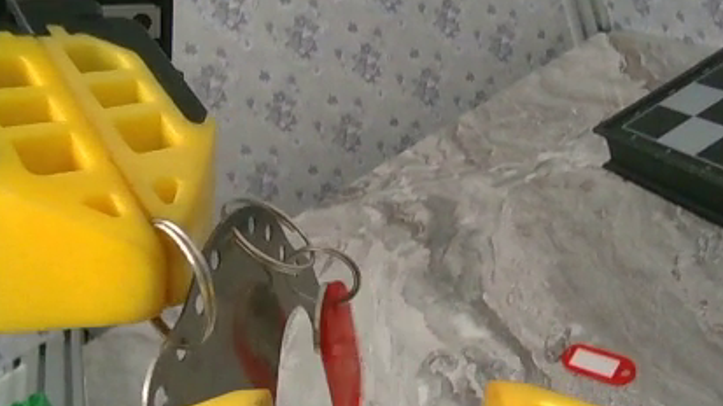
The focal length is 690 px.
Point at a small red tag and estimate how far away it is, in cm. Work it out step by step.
Location: (599, 361)
Opposite edges: (563, 353), (637, 376)
Size in pixels = √((637 - 563)² + (376 - 353)²) = 77 px
Physical size ≈ 4.8 cm
Depth = focal length · physical size / size in pixels = 690 · 4.8 / 77 = 43.0 cm
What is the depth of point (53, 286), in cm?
11.5
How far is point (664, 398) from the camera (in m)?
0.40
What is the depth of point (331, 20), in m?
0.77
